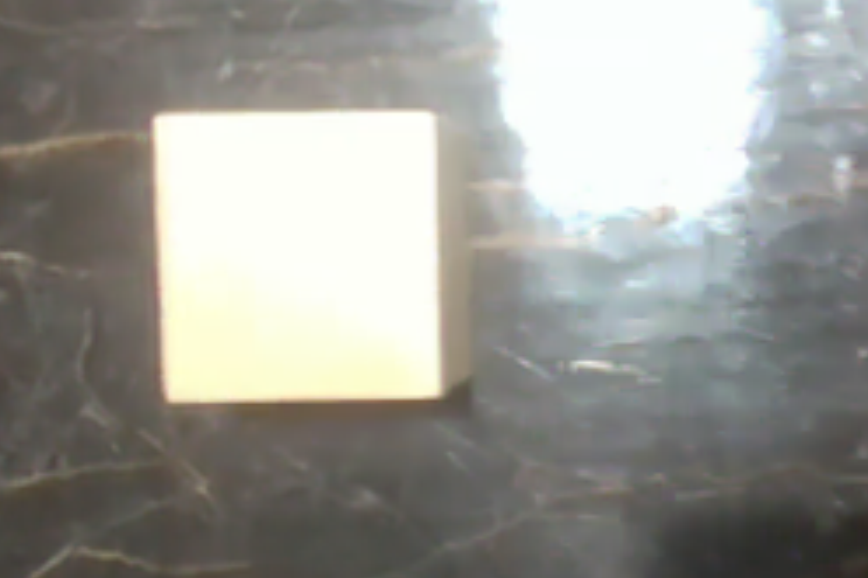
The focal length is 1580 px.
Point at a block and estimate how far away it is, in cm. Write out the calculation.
Location: (309, 201)
Endpoints: (313, 113), (313, 401)
Apparent span = 401 - 113 = 288 px
True span ≈ 6.0 cm
Distance = focal length × true span / apparent span = 1580 × 6.0 / 288 = 32.9 cm
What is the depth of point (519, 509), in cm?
39.0
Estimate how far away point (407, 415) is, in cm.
39.0
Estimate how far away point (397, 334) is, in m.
0.329
